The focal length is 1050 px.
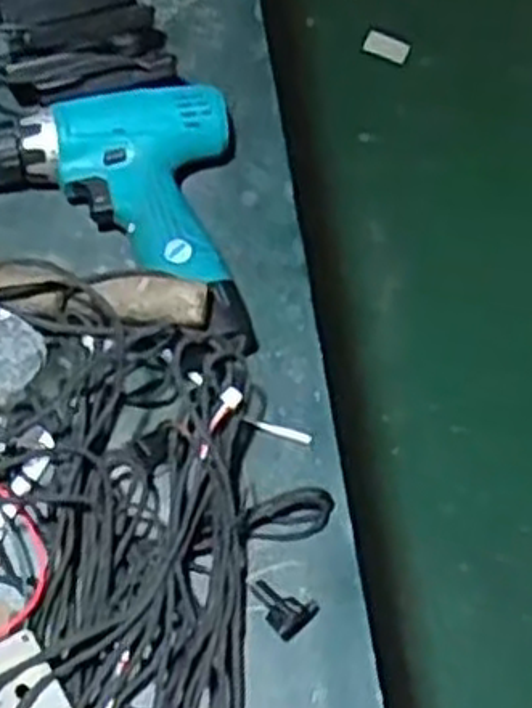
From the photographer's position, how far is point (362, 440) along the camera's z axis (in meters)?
1.428

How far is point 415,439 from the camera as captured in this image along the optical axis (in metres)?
1.445

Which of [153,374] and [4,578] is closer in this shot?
[4,578]

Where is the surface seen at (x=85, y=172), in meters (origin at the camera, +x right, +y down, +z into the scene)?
(-0.116, -0.117, 0.673)

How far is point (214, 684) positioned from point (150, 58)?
391mm

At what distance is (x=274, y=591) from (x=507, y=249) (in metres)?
1.076

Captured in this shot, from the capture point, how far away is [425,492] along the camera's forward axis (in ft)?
4.634

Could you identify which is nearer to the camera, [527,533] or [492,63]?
[527,533]

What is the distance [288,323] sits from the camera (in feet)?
2.267

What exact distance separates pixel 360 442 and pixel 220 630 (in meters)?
0.852

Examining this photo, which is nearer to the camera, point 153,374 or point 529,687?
point 153,374

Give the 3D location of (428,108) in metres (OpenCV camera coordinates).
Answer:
(0.237, -0.365, 1.650)

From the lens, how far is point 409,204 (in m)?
1.570

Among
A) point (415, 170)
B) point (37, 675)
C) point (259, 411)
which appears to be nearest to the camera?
point (37, 675)

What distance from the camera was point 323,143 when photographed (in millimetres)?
1547

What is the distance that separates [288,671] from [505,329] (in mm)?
987

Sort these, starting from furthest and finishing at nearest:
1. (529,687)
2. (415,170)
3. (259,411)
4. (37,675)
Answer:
(415,170) > (529,687) > (259,411) > (37,675)

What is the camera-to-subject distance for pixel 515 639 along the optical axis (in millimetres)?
1332

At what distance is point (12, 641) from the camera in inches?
22.04

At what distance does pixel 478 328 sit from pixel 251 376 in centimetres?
90.0

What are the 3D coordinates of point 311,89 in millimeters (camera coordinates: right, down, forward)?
(61, -381, 1571)

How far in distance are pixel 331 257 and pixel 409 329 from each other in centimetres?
14.8

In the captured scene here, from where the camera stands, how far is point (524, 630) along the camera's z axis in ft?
4.395
